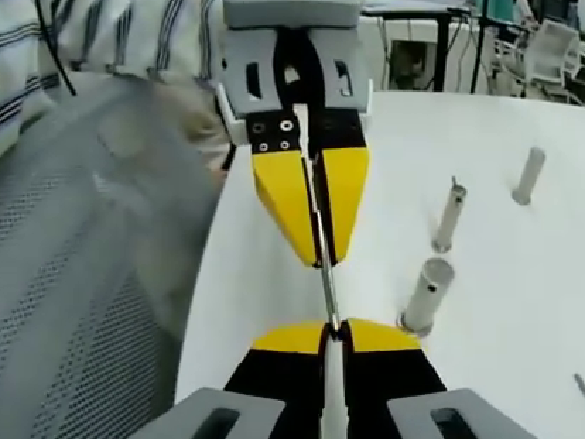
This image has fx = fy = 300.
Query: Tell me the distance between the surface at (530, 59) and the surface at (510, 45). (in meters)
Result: 0.30
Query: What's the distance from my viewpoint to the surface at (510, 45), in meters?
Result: 1.62
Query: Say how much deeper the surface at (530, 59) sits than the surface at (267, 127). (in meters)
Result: 1.31
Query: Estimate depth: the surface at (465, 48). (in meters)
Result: 1.52
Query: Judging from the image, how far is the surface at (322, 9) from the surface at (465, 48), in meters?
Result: 2.06
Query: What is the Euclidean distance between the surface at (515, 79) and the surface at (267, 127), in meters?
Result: 2.93
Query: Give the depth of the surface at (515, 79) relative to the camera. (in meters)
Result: 1.92
